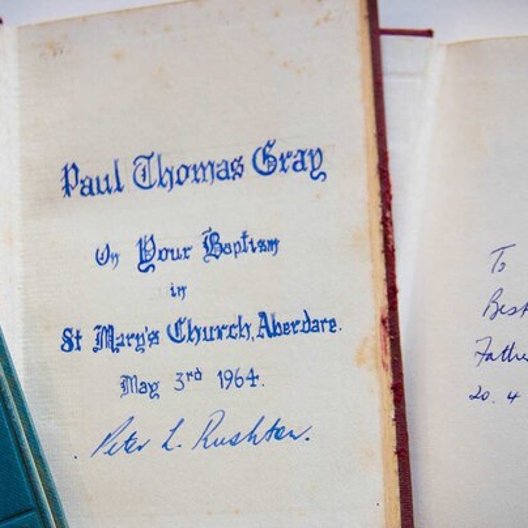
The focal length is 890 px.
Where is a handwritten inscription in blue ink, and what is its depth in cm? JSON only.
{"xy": [200, 332], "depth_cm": 26.0}
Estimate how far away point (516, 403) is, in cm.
26.2
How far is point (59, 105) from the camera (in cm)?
26.5
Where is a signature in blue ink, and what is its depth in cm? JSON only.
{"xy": [248, 434], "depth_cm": 25.8}
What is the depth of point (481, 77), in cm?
26.3
